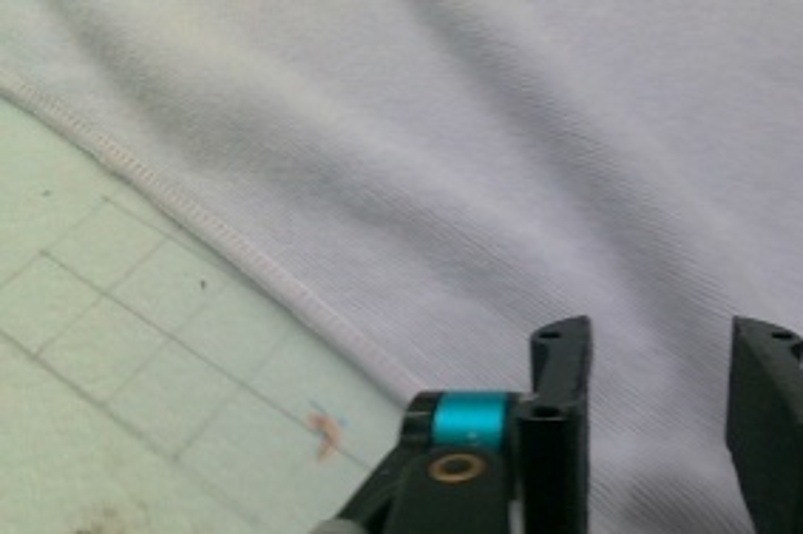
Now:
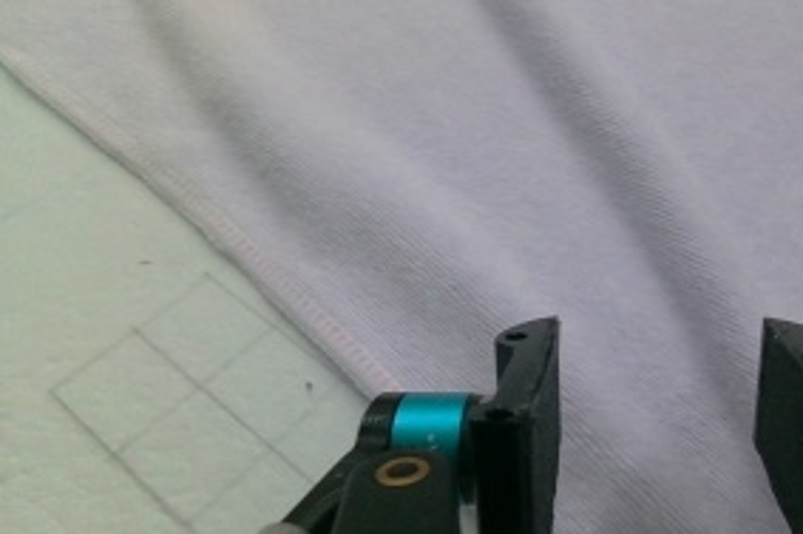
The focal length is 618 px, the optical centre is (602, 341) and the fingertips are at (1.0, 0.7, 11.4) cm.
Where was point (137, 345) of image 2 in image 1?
[46, 264]
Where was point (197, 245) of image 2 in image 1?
[91, 171]
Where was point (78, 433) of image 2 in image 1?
[3, 342]
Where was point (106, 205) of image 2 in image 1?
[4, 145]
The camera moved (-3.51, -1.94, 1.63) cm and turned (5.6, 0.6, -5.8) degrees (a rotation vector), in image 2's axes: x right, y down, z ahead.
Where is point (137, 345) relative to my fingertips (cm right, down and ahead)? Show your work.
Match in image 1: (46, 264)
Lens distortion: small
Corrected for the turn = (46, 264) rotated by (-5.6, -0.6, 5.8) degrees = (48, 268)
Disparity in x = 48 − 137 = -89 px
Pixels from centre = 48 − 602 = -554 px
Depth = (focal length × move right − pixels from centre × move ahead) / disparity = (618 × (-3.51) − (-554) × 1.63) / (-89) = (-2169.18 − (-903.02)) / (-89) = -1266.16 / (-89) = 14.2 cm
Right of the camera = (x − centre x) × depth / focal length = (137 − 602) × 14.2 / 618 = -10.7 cm
Down from the camera = (y − centre y) × depth / focal length = (345 − 341) × 14.2 / 618 = 0.1 cm
From the fingertips = (right, down, depth) − fingertips = (-10.7, 0.1, 14.2) − (1.0, 0.7, 11.4) = (-11.7, -0.6, 2.8) cm
Between the fingers? no
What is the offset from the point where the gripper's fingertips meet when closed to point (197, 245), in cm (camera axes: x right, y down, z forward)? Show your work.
Match in image 1: (91, 171)
Lens distortion: small
Corrected for the turn = (91, 171) rotated by (-5.6, -0.6, 5.8) degrees = (110, 184)
Disparity in x = 110 − 197 = -87 px
Pixels from centre = 110 − 602 = -492 px
Depth = (focal length × move right − pixels from centre × move ahead) / disparity = (618 × (-3.51) − (-492) × 1.63) / (-87) = (-2169.18 − (-801.96)) / (-87) = -1367.22 / (-87) = 15.7 cm
Right of the camera = (x − centre x) × depth / focal length = (197 − 602) × 15.7 / 618 = -10.3 cm
Down from the camera = (y − centre y) × depth / focal length = (245 − 341) × 15.7 / 618 = -2.4 cm
From the fingertips = (right, down, depth) − fingertips = (-10.3, -2.4, 15.7) − (1.0, 0.7, 11.4) = (-11.3, -3.1, 4.3) cm
Between the fingers? no
